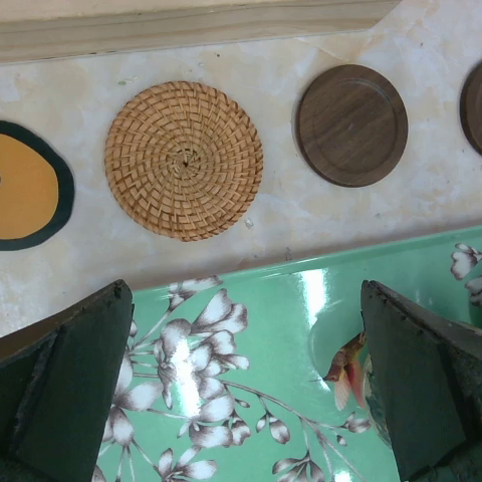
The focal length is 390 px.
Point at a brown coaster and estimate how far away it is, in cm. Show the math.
Position in the image: (351, 114)
Edges: (351, 65), (351, 186)
Size in pixels = 186 − 65 = 121 px
Real size ≈ 8.9 cm
Distance = focal length × real size ÷ size in pixels = 390 × 8.9 ÷ 121 = 28.7 cm
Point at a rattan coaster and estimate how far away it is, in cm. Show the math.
Position in the image: (184, 156)
Edges: (117, 116), (249, 204)
Size in pixels = √((249 − 117)² + (204 − 116)²) = 159 px
Real size ≈ 10.6 cm
Distance = focal length × real size ÷ size in pixels = 390 × 10.6 ÷ 159 = 26.0 cm
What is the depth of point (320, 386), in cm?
29.9
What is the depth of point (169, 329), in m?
0.274
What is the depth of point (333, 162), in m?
0.290
